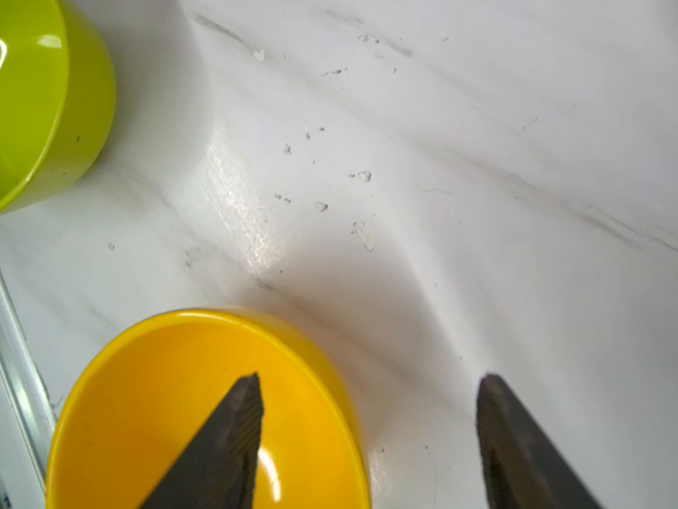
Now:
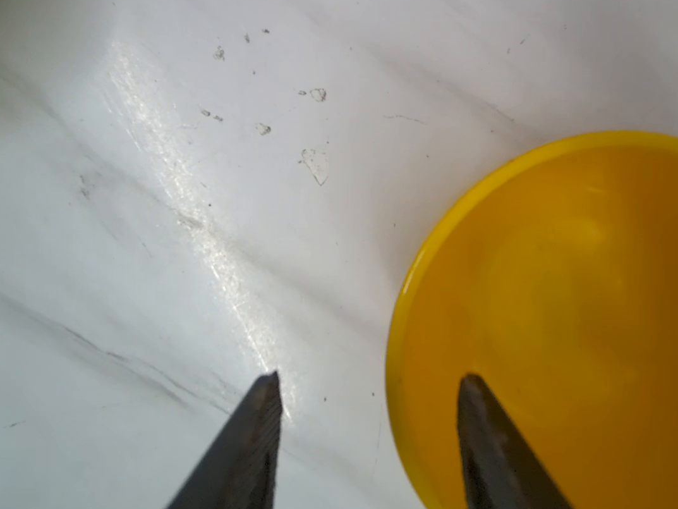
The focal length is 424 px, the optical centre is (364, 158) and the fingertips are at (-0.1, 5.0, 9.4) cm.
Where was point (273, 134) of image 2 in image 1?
[330, 210]
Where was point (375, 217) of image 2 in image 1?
[417, 278]
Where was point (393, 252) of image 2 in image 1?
[436, 309]
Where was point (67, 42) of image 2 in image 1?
[179, 149]
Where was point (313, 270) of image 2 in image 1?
[366, 327]
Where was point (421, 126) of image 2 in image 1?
[452, 197]
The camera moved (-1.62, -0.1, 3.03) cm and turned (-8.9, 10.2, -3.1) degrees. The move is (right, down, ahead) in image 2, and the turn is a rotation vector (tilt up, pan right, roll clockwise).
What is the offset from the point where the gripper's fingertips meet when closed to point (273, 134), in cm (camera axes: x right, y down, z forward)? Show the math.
Same point in image 1: (330, 210)
Lens distortion: small
With the camera's turn undone = (330, 210) rotated by (8.9, -10.2, 3.1) degrees = (251, 140)
Parallax in x = 251 - 273 = -22 px
Pixels from centre = 251 - 364 = -113 px
Depth = (focal length · move right - pixels from centre · move ahead) / parallax = (424 · (-1.62) - (-113) · 3.03) / (-22) = (-686.88 - (-342.39)) / (-22) = -344.49 / (-22) = 15.7 cm
Right of the camera = (x - centre x) · depth / focal length = (273 - 364) · 15.7 / 424 = -3.4 cm
Down from the camera = (y - centre y) · depth / focal length = (134 - 158) · 15.7 / 424 = -0.9 cm
From the fingertips = (right, down, depth) - fingertips = (-3.4, -0.9, 15.7) - (-0.1, 5.0, 9.4) = (-3.3, -5.9, 6.3) cm
Between the fingers? no
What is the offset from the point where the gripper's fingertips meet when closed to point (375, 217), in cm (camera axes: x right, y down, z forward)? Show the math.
Same point in image 1: (417, 278)
Lens distortion: small
With the camera's turn undone = (417, 278) rotated by (8.9, -10.2, 3.1) degrees = (336, 209)
Parallax in x = 336 - 375 = -39 px
Pixels from centre = 336 - 364 = -28 px
Depth = (focal length · move right - pixels from centre · move ahead) / parallax = (424 · (-1.62) - (-28) · 3.03) / (-39) = (-686.88 - (-84.84)) / (-39) = -602.04 / (-39) = 15.4 cm
Right of the camera = (x - centre x) · depth / focal length = (375 - 364) · 15.4 / 424 = 0.4 cm
Down from the camera = (y - centre y) · depth / focal length = (217 - 158) · 15.4 / 424 = 2.1 cm
From the fingertips = (right, down, depth) - fingertips = (0.4, 2.1, 15.4) - (-0.1, 5.0, 9.4) = (0.5, -2.9, 6.0) cm
Between the fingers? no
